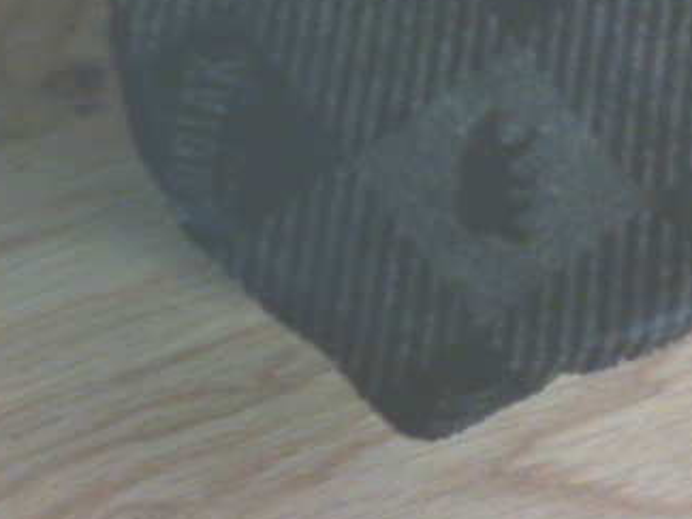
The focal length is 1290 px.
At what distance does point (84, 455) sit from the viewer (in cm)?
23.4

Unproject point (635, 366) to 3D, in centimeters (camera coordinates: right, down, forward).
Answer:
(5.2, 1.9, 24.5)

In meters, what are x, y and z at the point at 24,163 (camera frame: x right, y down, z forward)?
(-0.061, -0.018, 0.242)

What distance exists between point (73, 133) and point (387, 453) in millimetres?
84

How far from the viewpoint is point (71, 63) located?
0.246 m

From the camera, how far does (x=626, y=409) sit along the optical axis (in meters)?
0.245

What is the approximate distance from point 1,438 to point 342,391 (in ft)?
0.205

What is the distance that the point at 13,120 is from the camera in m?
0.243

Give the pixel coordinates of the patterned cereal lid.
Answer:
(500, 45)

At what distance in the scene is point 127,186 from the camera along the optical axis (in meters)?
0.243

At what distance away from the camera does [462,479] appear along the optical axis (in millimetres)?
240

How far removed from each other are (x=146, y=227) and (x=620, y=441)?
94 millimetres

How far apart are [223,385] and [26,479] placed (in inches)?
1.53

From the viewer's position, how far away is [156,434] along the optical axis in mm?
236

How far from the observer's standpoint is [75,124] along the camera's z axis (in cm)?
24.4
